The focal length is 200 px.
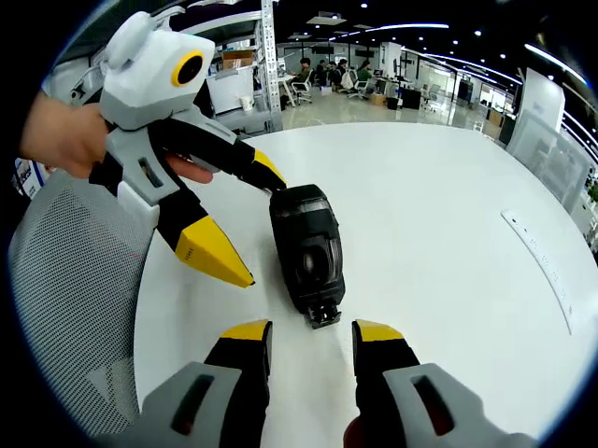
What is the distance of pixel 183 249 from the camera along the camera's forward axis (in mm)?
94

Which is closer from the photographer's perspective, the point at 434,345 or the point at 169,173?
the point at 169,173

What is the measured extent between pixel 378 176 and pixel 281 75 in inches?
181.92

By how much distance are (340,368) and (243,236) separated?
0.585 feet

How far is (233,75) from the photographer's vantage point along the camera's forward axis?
0.801 m

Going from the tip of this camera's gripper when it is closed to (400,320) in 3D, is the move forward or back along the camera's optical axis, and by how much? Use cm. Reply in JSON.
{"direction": "forward", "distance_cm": 2.4}

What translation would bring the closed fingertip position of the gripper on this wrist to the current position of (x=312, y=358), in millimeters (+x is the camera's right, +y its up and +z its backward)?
(1, -43, -10)

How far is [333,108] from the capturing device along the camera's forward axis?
10.838 feet

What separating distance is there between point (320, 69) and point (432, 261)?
19.450 feet

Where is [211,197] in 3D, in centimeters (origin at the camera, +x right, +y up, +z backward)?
(-15.5, 5.2, -29.8)

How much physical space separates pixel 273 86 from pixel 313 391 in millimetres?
1011

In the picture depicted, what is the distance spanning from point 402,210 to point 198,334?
279 millimetres

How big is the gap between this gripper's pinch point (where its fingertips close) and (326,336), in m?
0.039

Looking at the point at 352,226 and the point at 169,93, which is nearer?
the point at 169,93

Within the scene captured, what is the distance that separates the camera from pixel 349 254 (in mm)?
204

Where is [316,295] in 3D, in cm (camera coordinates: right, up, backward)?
(0.8, -5.1, -14.6)

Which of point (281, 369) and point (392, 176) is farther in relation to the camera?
point (392, 176)

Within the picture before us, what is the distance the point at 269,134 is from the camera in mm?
468

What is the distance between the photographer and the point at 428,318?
145 millimetres

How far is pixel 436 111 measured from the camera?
3.462m

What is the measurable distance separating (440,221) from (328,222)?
18.9 cm

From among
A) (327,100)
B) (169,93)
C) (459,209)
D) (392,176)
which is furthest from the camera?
(327,100)

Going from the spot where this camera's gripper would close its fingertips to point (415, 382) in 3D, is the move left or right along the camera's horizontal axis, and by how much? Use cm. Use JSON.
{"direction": "right", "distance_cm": 3.6}

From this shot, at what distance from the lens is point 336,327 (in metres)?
0.153

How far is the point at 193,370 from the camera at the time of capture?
5.2cm

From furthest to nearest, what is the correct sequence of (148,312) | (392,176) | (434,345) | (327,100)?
(327,100), (392,176), (148,312), (434,345)

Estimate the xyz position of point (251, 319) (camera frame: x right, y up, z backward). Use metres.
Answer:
(-0.049, -0.082, -0.162)
